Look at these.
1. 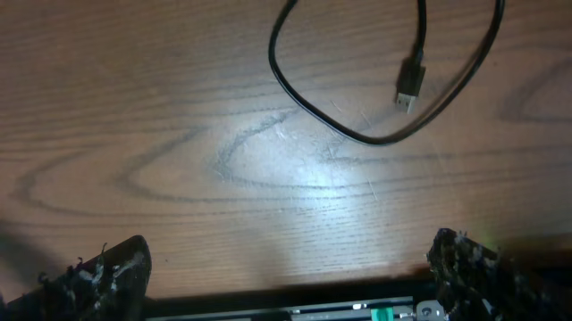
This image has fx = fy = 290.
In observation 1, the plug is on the right.
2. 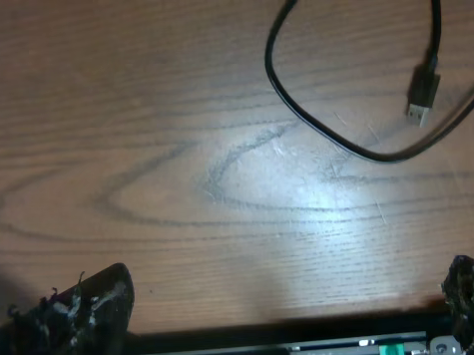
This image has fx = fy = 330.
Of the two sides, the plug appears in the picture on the right.
